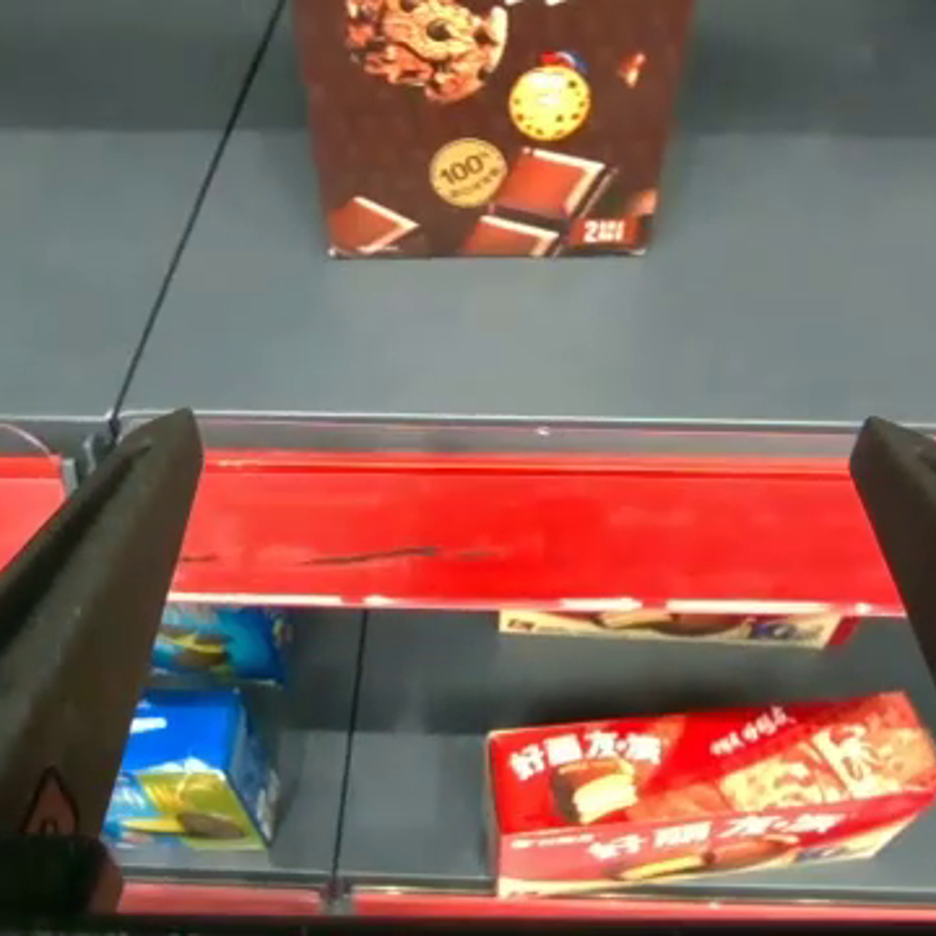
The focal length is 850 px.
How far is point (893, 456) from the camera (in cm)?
11.3
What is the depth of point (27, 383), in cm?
21.1
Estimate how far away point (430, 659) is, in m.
0.56
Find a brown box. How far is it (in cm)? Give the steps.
Location: (490, 118)
Edge pixels: (310, 130), (672, 130)
Size in pixels = 672 − 310 = 362 px
Real size ≈ 8.9 cm
Distance = focal length × real size ÷ size in pixels = 850 × 8.9 ÷ 362 = 20.9 cm
